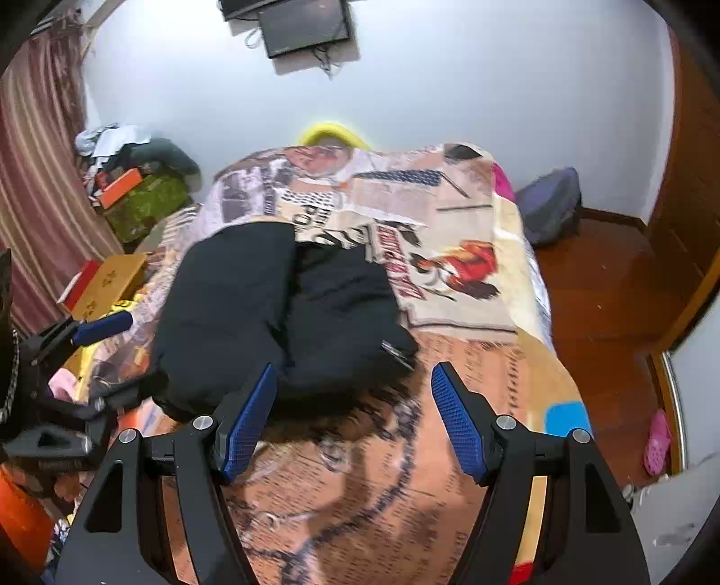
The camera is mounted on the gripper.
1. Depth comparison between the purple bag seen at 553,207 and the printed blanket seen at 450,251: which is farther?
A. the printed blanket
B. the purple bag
B
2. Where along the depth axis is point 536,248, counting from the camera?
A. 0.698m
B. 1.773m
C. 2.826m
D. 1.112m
D
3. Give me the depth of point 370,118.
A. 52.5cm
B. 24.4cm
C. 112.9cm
C
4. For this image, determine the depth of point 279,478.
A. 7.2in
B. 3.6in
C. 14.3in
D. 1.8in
A
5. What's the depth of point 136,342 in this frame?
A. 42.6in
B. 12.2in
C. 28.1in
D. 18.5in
D
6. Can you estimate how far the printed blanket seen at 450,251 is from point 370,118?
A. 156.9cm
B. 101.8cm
B
